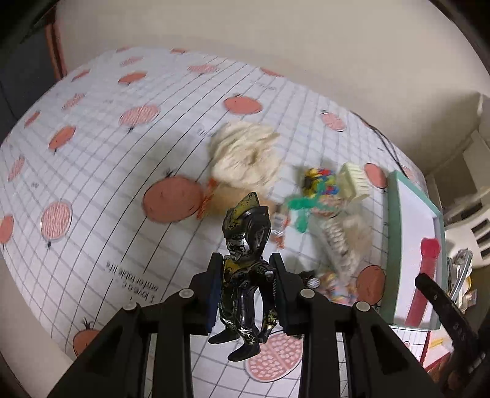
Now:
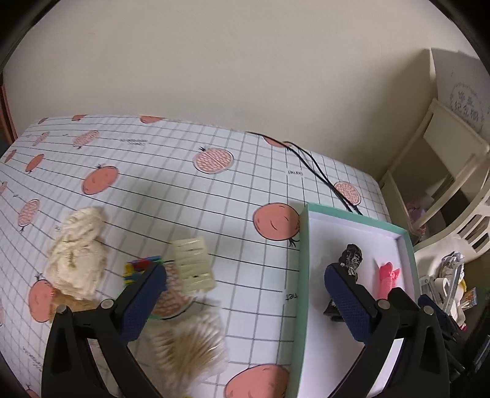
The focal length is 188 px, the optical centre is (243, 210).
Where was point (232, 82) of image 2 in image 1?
[341, 67]
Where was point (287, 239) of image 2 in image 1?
[382, 189]
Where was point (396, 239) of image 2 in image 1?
[433, 218]
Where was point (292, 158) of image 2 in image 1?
[377, 139]
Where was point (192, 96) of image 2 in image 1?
[304, 66]
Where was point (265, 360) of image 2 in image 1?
[376, 262]
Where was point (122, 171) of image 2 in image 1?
[265, 105]
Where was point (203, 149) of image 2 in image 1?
[324, 111]
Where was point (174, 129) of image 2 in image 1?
[296, 88]
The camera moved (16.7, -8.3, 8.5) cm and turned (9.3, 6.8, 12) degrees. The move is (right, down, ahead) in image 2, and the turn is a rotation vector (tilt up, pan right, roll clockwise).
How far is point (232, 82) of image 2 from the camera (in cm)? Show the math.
Same point in image 1: (341, 67)
Lens distortion: too large to triangulate
Depth by eye ≈ 35.4 cm
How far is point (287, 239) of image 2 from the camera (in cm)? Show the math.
Same point in image 1: (382, 189)
Lens distortion: too large to triangulate
Depth by eye ≈ 24.5 cm
